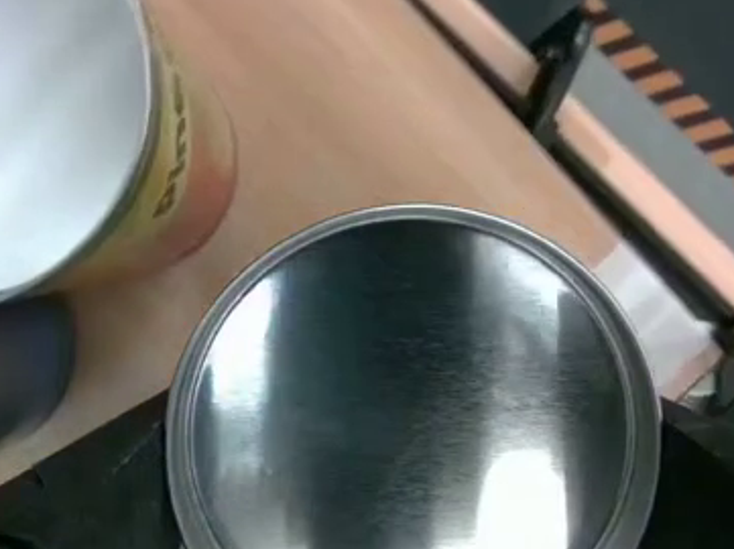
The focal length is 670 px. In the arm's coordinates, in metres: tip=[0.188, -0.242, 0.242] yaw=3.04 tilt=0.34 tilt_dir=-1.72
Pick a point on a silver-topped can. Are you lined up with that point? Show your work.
Silver-topped can: pixel (411, 436)
Spot straight below the gripper: (421, 423)
Offset right in the picture ≈ -0.003 m
Offset up in the picture ≈ 0.001 m
Picture right, in the arm's axes = (cos(yaw), sin(yaw)) = (cos(3.04), sin(3.04)) = (-0.995, 0.101)
Picture up, in the arm's axes = (-sin(yaw), cos(yaw)) = (-0.101, -0.995)
Move = offset right · picture right + offset up · picture up = -0.003 · (-0.995, 0.101) + 0.001 · (-0.101, -0.995) = (0.003, -0.001) m
Target = tip + move = (0.188, -0.242) + (0.003, -0.001) = (0.191, -0.243) m
Distance to move = √(0.003² + (-0.001)²) = 0.003 m
Lined up (within 0.02 m)? 0.003 < 0.02, so yes
